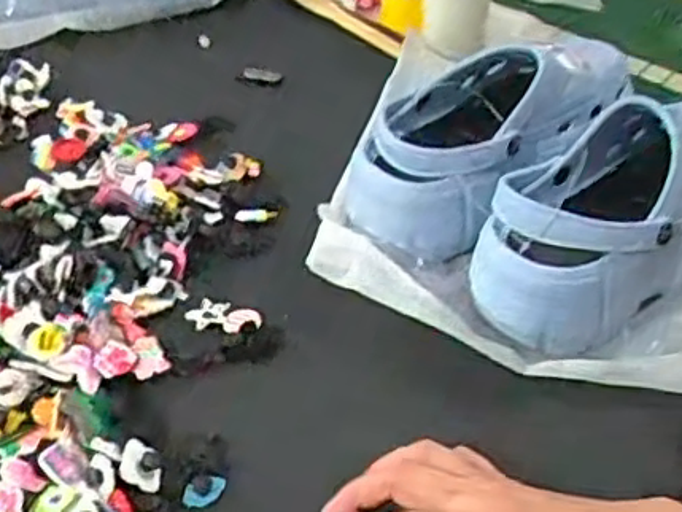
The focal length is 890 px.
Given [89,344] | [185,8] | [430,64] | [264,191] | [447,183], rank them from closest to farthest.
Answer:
[89,344] → [447,183] → [264,191] → [430,64] → [185,8]

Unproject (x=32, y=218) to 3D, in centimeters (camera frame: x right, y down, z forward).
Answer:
(-21.7, -2.6, 63.4)

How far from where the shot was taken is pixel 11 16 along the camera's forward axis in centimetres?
87.9

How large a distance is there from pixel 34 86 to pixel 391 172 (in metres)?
0.36

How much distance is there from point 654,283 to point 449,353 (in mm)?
145

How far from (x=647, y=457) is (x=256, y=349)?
0.25 metres

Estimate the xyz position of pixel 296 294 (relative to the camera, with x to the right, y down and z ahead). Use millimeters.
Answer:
(-30, 26, 595)

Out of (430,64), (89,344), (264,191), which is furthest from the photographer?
(430,64)

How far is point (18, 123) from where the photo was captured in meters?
0.75

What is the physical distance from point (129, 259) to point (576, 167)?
12.17 inches

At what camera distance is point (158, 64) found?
2.845 ft

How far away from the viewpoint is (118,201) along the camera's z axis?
2.115 feet

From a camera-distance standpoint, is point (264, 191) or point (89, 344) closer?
point (89, 344)

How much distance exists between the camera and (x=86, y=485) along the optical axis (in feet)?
1.56

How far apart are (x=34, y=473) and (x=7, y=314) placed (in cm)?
10.7

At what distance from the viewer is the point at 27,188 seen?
2.207 ft

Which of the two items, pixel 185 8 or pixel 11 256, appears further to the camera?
pixel 185 8

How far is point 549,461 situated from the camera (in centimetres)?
54.8

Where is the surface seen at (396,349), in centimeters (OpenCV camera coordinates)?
(3.5, 5.8, 55.4)

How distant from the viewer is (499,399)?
0.55 metres

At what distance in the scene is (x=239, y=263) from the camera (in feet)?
2.02

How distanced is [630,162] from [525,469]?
23.7 centimetres

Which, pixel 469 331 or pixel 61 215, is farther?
pixel 61 215
